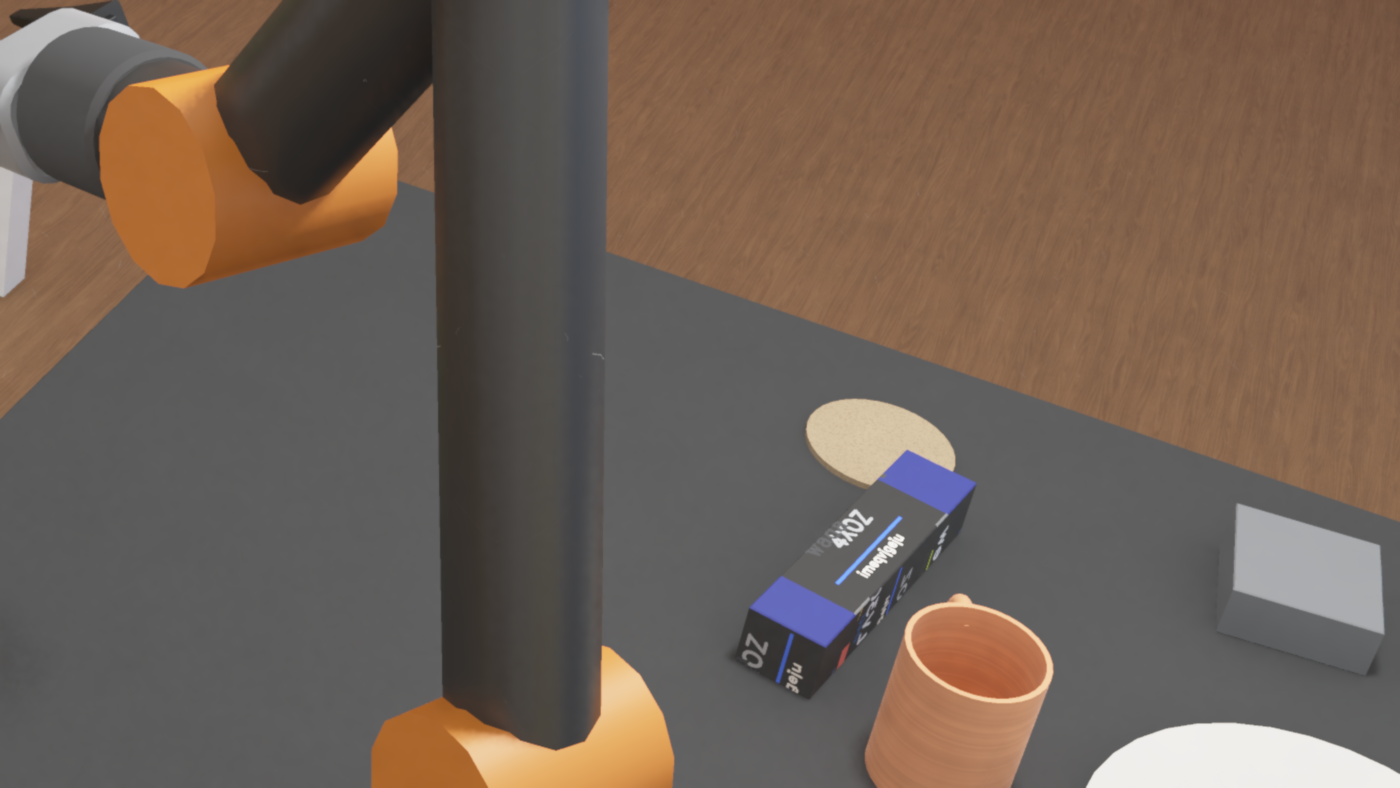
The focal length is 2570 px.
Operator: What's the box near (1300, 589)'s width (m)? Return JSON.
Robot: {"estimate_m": 0.10}
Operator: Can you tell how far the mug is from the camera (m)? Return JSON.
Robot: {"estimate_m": 1.28}
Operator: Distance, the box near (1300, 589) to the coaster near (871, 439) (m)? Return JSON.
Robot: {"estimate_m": 0.27}
